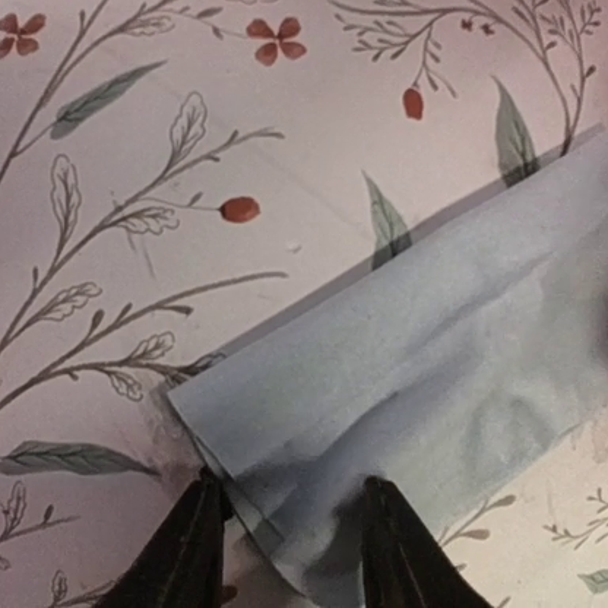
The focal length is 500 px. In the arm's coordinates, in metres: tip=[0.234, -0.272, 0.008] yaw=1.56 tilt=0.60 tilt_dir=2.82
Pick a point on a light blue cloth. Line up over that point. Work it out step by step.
Light blue cloth: at (436, 377)
Where the gripper would land: (288, 495)
Gap right in the picture ≈ 0.033 m
Gap up in the picture ≈ 0.024 m
Picture right, in the arm's axes = (cos(yaw), sin(yaw)) = (cos(1.56), sin(1.56)) = (0.011, 1.000)
Picture up, in the arm's axes = (-sin(yaw), cos(yaw)) = (-1.000, 0.011)
Move = gap right × picture right + gap up × picture up = 0.033 × (0.011, 1.000) + 0.024 × (-1.000, 0.011) = (-0.024, 0.033) m
Target = tip + move = (0.234, -0.272) + (-0.024, 0.033) = (0.210, -0.239) m
Length of the move = √((-0.024)² + 0.033²) = 0.041 m
Already lined up (within 0.02 m)? 0.041 ≥ 0.02, so no
